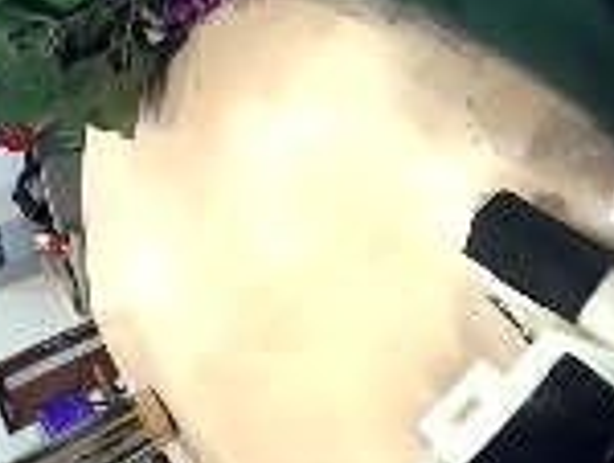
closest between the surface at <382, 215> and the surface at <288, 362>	surface at <382, 215>
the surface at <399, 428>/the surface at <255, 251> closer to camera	surface at <399, 428>
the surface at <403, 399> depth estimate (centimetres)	11
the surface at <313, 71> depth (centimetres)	11
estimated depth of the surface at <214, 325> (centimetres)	20
